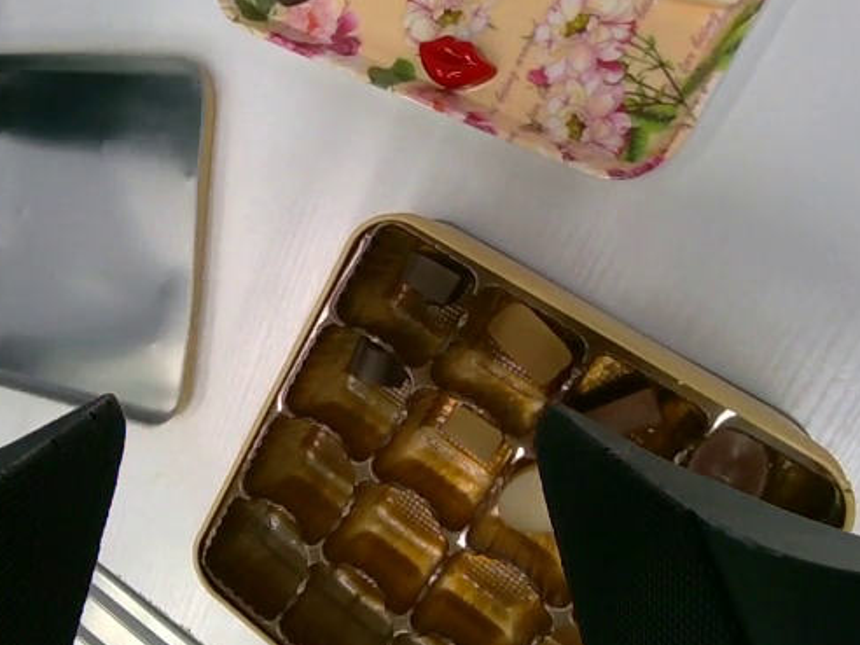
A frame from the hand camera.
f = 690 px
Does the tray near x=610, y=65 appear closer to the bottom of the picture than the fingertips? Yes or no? no
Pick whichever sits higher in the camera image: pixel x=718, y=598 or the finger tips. the finger tips
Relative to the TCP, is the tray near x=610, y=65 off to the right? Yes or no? yes
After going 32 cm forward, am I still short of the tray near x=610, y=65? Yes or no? no
